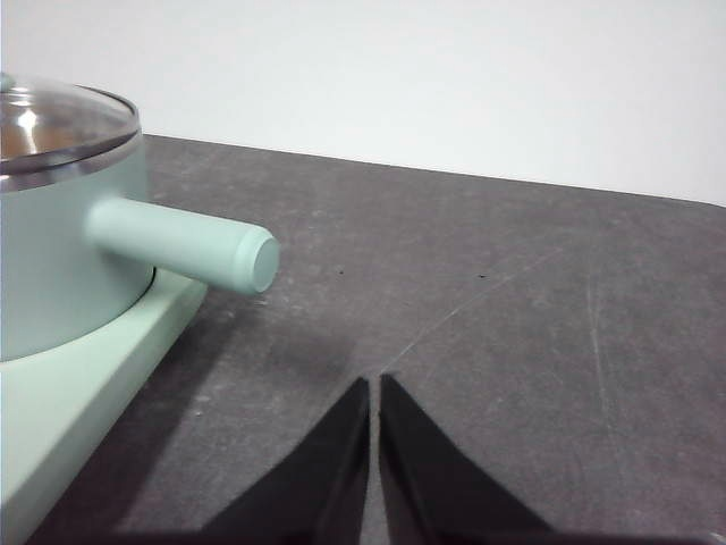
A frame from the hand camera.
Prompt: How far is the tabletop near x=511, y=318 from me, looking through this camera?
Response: 40.8 centimetres

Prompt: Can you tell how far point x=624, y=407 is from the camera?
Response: 33.1 centimetres

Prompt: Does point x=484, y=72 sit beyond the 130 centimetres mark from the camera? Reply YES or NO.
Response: NO

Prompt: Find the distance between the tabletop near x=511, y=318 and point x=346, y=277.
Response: 14.0 centimetres

